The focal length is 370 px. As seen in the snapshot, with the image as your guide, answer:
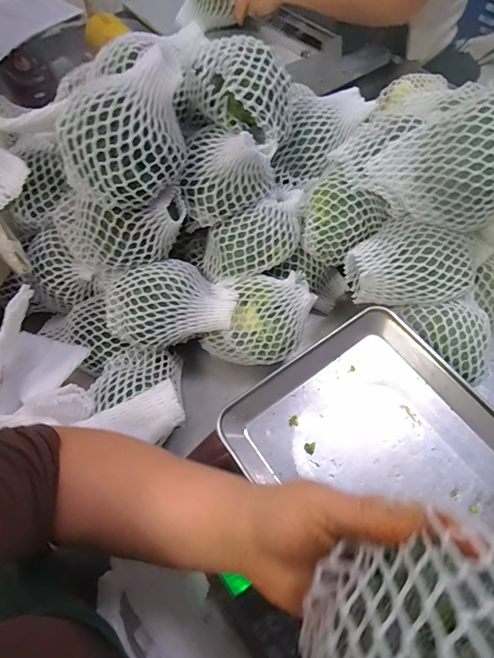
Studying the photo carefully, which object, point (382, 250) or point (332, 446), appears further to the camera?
point (382, 250)

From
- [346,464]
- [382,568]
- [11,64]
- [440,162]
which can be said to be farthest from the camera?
[11,64]

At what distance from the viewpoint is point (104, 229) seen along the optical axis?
44.3cm

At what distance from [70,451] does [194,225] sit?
32.1 centimetres

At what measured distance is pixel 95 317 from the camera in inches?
19.56

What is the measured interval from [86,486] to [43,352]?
28.0cm

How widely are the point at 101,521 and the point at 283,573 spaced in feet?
0.459

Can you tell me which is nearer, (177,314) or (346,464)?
(346,464)

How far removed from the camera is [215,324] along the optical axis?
0.472 metres

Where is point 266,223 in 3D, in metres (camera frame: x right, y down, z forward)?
(0.025, -0.136, 0.475)

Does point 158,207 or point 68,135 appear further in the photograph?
point 158,207

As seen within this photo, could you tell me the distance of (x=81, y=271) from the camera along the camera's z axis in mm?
497

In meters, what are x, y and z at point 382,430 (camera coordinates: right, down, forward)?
(0.139, 0.105, 0.376)

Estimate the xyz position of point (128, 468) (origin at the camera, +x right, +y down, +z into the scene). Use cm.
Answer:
(-9.5, 11.2, 29.5)

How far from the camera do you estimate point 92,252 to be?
1.562 ft

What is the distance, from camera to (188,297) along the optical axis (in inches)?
18.37

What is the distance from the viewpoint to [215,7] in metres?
0.779

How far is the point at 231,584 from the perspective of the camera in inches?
15.18

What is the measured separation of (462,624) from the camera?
0.140 meters

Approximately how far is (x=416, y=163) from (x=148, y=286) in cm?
34.8

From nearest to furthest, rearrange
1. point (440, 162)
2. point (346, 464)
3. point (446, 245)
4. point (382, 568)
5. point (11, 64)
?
point (382, 568)
point (346, 464)
point (440, 162)
point (446, 245)
point (11, 64)

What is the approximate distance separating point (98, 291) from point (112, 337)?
83 millimetres

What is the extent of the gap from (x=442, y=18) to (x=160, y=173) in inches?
33.03
